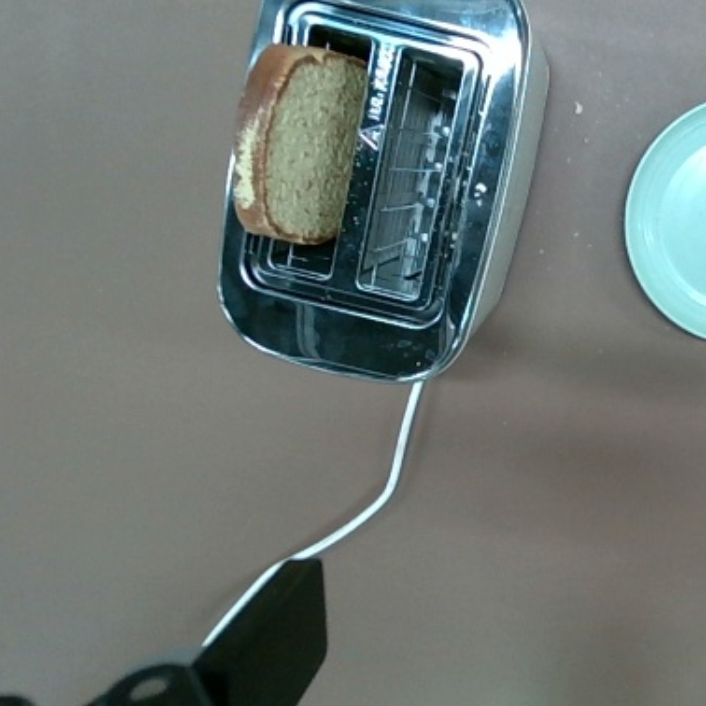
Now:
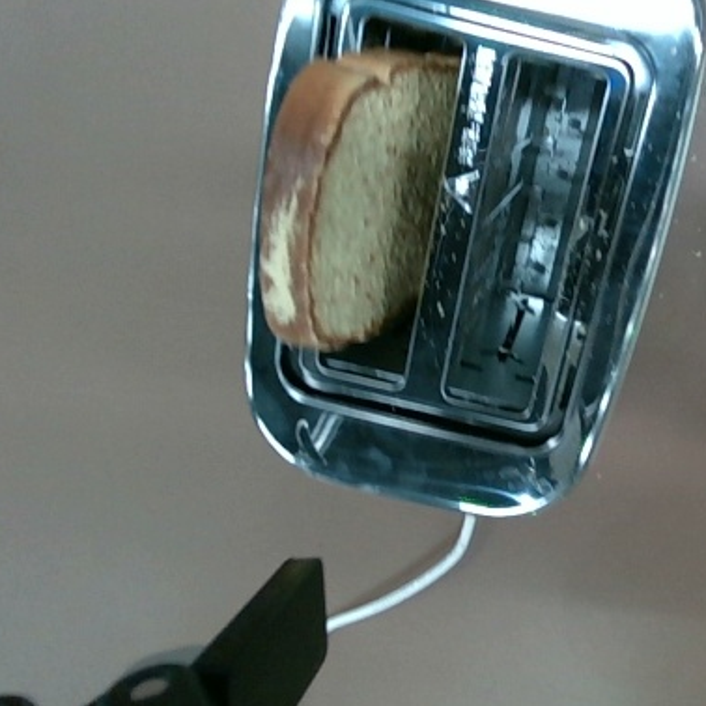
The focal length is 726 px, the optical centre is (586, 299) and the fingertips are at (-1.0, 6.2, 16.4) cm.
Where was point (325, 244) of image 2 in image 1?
[275, 156]
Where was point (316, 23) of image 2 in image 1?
[278, 29]
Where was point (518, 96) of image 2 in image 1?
[415, 89]
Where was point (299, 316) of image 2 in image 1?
[256, 203]
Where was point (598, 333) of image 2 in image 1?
[464, 236]
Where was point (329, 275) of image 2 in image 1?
[278, 179]
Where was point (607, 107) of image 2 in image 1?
[464, 82]
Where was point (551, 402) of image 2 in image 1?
[433, 289]
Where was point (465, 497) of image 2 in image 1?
[372, 364]
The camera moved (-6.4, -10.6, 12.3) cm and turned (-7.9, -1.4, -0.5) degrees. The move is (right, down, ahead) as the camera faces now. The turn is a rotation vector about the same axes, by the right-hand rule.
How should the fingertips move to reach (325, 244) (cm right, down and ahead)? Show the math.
In image 1: (275, 156)
Lens distortion: small
Without the rotation = (275, 156) rotated by (7.9, 1.4, 0.5) degrees = (286, 48)
Parallax in y = 48 - 244 = -196 px
Pixels from centre = 48 - 299 = -251 px
Depth = (focal length * move down - pixels from centre * move ahead) / parallax = (726 * (-10.6) - (-251) * 12.3) / (-196) = (-7695.6 - (-3087.3)) / (-196) = -4608.3 / (-196) = 23.5 cm
Right of the camera = (x - centre x) * depth / focal length = (325 - 586) * 23.5 / 726 = -8.4 cm
Down from the camera = (y - centre y) * depth / focal length = (244 - 299) * 23.5 / 726 = -1.8 cm
Offset = (right, down, depth) - fingertips = (-8.4, -1.8, 23.5) - (-1.0, 6.2, 16.4) = (-7.4, -8.0, 7.1) cm
Between the fingers? no
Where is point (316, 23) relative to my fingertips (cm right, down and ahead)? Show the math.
In image 1: (278, 29)
Lens distortion: small
Without the rotation = (278, 29) rotated by (7.9, 1.4, 0.5) degrees = (283, -91)
Parallax in y = -91 - 23 = -114 px
Pixels from centre = -91 - 299 = -390 px
Depth = (focal length * move down - pixels from centre * move ahead) / parallax = (726 * (-10.6) - (-390) * 12.3) / (-114) = (-7695.6 - (-4797)) / (-114) = -2898.6 / (-114) = 25.4 cm
Right of the camera: about -9.5 cm
Down from the camera: about -9.8 cm
Offset = (right, down, depth) - fingertips = (-9.5, -9.8, 25.4) - (-1.0, 6.2, 16.4) = (-8.5, -16.0, 9.0) cm
Between the fingers? no
